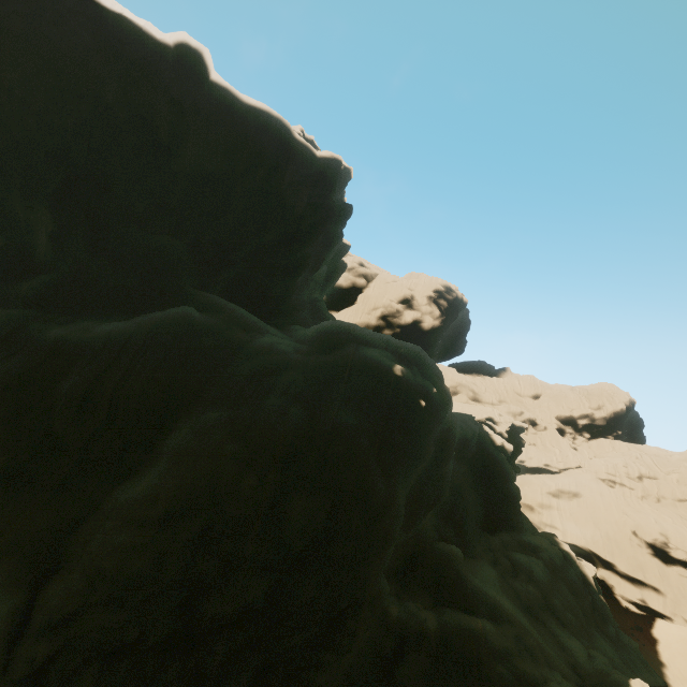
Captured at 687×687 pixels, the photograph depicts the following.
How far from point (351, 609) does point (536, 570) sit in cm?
1883

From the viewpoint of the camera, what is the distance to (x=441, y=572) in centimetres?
2161

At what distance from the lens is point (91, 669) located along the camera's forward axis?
11.7 m

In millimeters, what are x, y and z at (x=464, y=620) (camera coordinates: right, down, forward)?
(6460, 14844, 18375)

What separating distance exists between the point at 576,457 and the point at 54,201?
2867 inches

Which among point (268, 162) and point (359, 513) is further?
point (268, 162)

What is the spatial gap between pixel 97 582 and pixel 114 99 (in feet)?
88.2

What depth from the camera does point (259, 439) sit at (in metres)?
15.4

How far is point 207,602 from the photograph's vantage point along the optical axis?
12422 millimetres

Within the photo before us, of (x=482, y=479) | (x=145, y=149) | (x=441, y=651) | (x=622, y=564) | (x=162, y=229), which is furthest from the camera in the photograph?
(x=622, y=564)

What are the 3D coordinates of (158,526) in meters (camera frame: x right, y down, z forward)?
(-7.27, 7.18, 13.48)

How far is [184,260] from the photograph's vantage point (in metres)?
24.6

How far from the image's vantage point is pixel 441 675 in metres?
16.9

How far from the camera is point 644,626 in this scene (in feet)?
128

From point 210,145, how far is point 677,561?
67.0 metres

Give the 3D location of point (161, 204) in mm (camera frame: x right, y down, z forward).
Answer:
(-13085, -9997, 24703)

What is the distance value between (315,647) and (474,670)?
853cm

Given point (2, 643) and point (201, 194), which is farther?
point (201, 194)

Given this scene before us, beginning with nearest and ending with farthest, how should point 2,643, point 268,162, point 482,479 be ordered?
point 2,643, point 268,162, point 482,479

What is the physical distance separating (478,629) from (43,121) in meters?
37.0

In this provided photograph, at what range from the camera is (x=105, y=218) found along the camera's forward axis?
22375 mm

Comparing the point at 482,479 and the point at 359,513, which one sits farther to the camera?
the point at 482,479

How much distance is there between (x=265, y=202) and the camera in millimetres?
28812
